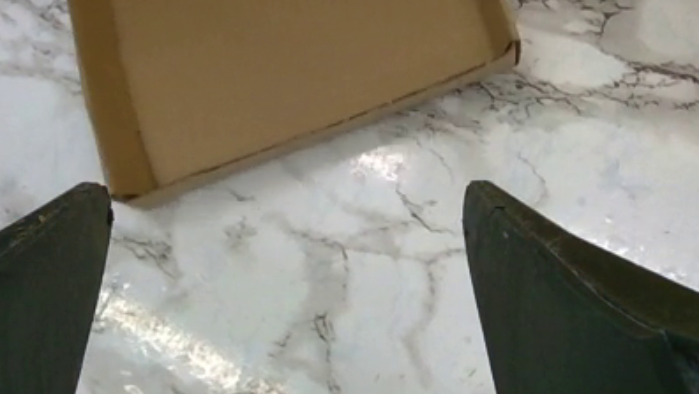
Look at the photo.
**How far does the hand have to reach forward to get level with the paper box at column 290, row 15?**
19.1 cm in the pointing direction.

